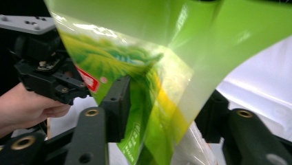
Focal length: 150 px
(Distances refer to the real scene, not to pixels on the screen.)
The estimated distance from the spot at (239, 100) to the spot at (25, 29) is 30 centimetres.
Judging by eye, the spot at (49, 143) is 7 centimetres from the camera.
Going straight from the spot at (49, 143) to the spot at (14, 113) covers 20 centimetres.
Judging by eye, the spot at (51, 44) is 19 centimetres from the camera.
